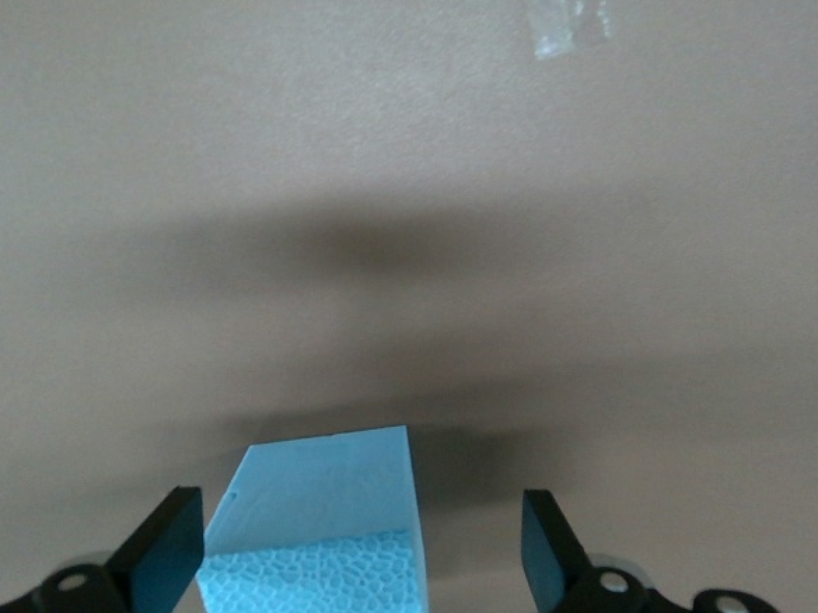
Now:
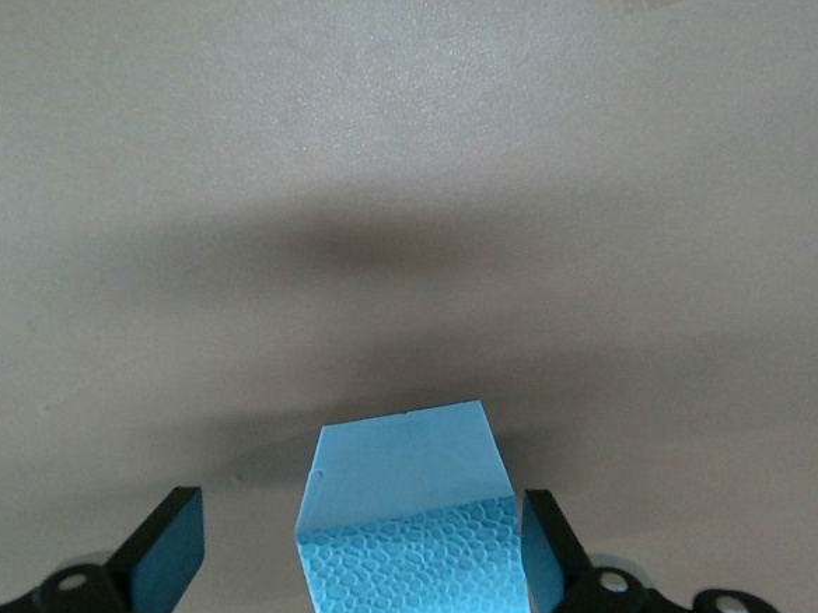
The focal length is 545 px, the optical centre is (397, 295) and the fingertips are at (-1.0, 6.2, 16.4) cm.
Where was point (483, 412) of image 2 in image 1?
[407, 438]
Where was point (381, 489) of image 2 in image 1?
[287, 513]
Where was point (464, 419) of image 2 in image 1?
[384, 445]
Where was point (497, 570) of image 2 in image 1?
[393, 601]
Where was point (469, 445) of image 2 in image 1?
[382, 474]
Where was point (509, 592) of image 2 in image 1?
out of view
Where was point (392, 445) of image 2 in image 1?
[311, 467]
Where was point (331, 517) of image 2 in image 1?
[232, 542]
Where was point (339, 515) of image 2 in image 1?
[240, 541]
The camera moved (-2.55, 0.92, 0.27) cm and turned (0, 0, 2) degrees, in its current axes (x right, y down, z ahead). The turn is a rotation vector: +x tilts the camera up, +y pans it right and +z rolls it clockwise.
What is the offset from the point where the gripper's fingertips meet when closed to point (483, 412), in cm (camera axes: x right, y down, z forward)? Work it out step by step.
In image 1: (407, 438)
Lens distortion: small
Without the rotation = (407, 438) rotated by (0, 0, -2) degrees = (412, 438)
Disparity in x = 412 − 483 = -71 px
Pixels from centre = 412 − 397 = 15 px
Depth = (focal length × move right − pixels from centre × move ahead) ÷ disparity = (545 × (-2.55) − 15 × 0.27) ÷ (-71) = (-1389.75 − 4.05) ÷ (-71) = -1393.8 ÷ (-71) = 19.6 cm
Right of the camera = (x − centre x) × depth ÷ focal length = (483 − 397) × 19.6 ÷ 545 = 3.1 cm
Down from the camera = (y − centre y) × depth ÷ focal length = (412 − 295) × 19.6 ÷ 545 = 4.2 cm
Offset = (right, down, depth) − fingertips = (3.1, 4.2, 19.6) − (-1.0, 6.2, 16.4) = (4.1, -2.0, 3.2) cm
If I closed now, would that point be between the fingertips? no
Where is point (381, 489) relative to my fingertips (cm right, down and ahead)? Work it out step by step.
In image 1: (287, 513)
Lens distortion: small
Without the rotation = (287, 513) rotated by (0, 0, -2) degrees = (295, 517)
Disparity in x = 295 − 381 = -86 px
Pixels from centre = 295 − 397 = -102 px
Depth = (focal length × move right − pixels from centre × move ahead) ÷ disparity = (545 × (-2.55) − (-102) × 0.27) ÷ (-86) = (-1389.75 − (-27.54)) ÷ (-86) = -1362.21 ÷ (-86) = 15.8 cm
Right of the camera = (x − centre x) × depth ÷ focal length = (381 − 397) × 15.8 ÷ 545 = -0.5 cm
Down from the camera = (y − centre y) × depth ÷ focal length = (489 − 295) × 15.8 ÷ 545 = 5.6 cm
Offset = (right, down, depth) − fingertips = (-0.5, 5.6, 15.8) − (-1.0, 6.2, 16.4) = (0.5, -0.6, -0.6) cm
If I closed now, would that point be between the fingertips? yes
